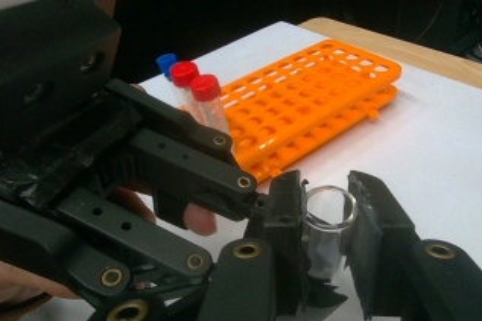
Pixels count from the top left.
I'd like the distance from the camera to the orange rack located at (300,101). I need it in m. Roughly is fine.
It's about 0.34 m away.
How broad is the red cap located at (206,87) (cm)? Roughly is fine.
Approximately 2 cm.
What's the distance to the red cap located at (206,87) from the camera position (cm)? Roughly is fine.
Roughly 23 cm from the viewpoint.
